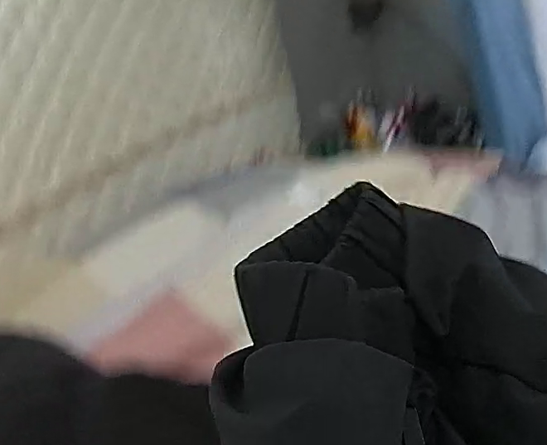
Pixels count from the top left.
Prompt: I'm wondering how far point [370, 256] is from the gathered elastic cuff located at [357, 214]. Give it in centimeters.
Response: Approximately 1.3 cm.

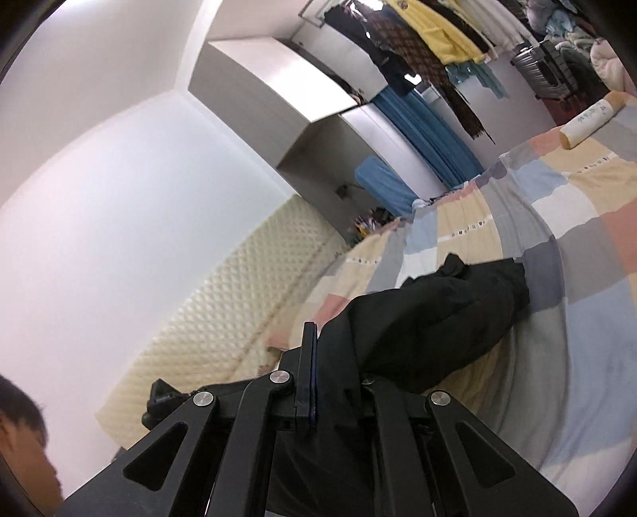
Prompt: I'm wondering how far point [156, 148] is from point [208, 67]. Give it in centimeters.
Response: Approximately 64.8 cm.

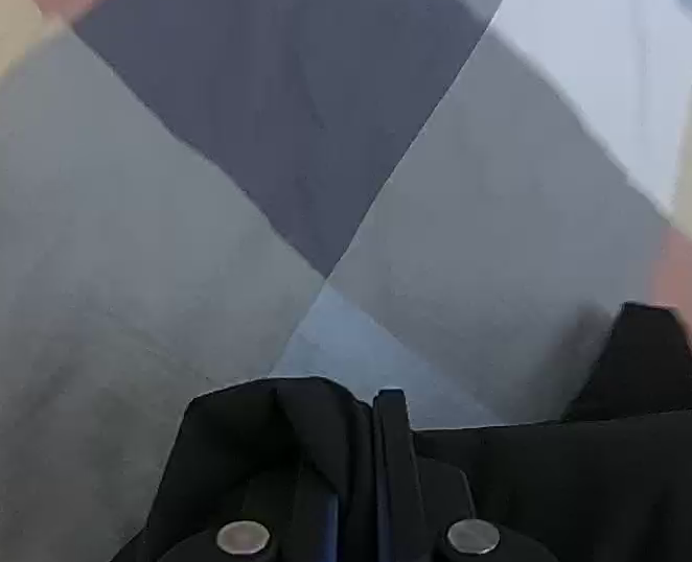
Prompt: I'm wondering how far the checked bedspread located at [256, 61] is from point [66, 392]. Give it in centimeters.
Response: Approximately 14.7 cm.

